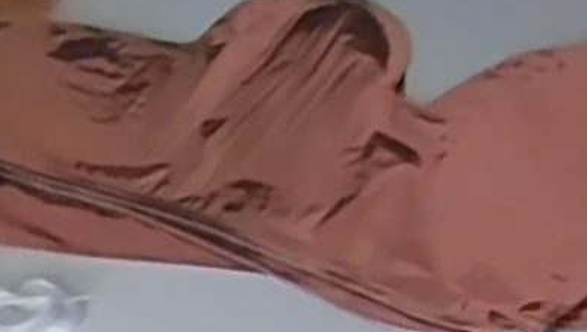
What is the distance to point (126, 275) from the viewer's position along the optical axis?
48.0 centimetres

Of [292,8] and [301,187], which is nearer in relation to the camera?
[301,187]

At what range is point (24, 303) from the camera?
471 millimetres

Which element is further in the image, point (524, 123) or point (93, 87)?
point (93, 87)

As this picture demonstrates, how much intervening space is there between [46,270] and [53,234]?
0.029 meters

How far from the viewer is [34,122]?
0.598 m

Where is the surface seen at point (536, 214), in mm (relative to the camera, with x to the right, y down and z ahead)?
(117, 23, 483)

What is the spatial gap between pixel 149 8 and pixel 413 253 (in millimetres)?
330

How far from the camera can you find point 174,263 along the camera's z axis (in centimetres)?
48.8

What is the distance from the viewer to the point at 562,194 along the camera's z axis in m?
0.487

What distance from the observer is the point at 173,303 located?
0.467m

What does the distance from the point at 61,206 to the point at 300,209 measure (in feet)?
0.401

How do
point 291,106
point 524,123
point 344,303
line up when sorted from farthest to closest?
1. point 291,106
2. point 524,123
3. point 344,303

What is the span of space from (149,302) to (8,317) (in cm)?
6.3

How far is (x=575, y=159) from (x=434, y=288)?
4.15 inches

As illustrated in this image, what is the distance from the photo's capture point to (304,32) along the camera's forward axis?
1.960 feet

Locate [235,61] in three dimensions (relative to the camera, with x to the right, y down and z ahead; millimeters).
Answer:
(-33, -60, 590)

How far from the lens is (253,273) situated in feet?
1.558

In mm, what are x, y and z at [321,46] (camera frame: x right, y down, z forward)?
(16, -68, 586)

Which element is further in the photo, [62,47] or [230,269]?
[62,47]

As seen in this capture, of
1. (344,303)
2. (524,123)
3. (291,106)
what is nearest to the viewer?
(344,303)

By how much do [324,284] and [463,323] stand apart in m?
0.067

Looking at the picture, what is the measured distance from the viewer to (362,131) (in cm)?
53.2
